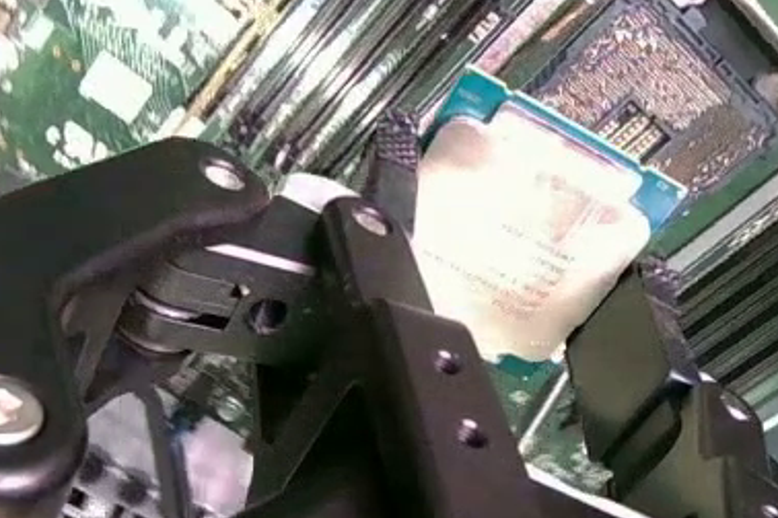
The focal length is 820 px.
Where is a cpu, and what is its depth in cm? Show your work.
Pixel: (544, 204)
Opposite edges: (418, 167), (610, 287)
Span in pixels = √((610 − 418)² + (287 − 167)²) = 226 px
Actual span ≈ 4.2 cm
Distance = focal length × actual span / span in pixels = 820 × 4.2 / 226 = 15.2 cm
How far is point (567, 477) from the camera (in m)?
0.26
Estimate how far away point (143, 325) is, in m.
0.10
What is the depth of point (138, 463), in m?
0.28
